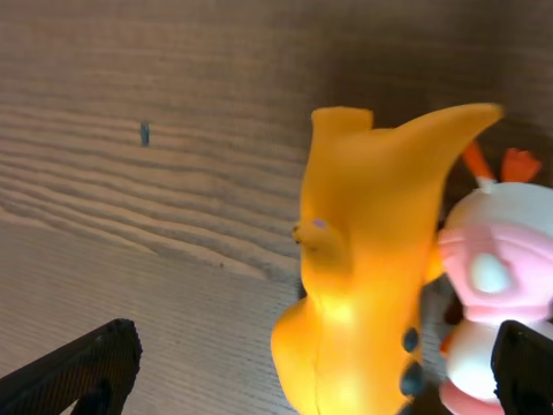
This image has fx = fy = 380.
### how far do the fingers have to go forward to get to the yellow toy
[centimeters] Return JSON.
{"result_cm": 3.6}

### pointing at the yellow toy: required horizontal and vertical move
[centimeters] Return JSON. Count right and down as positive.
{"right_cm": 1.5, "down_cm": 4.1}

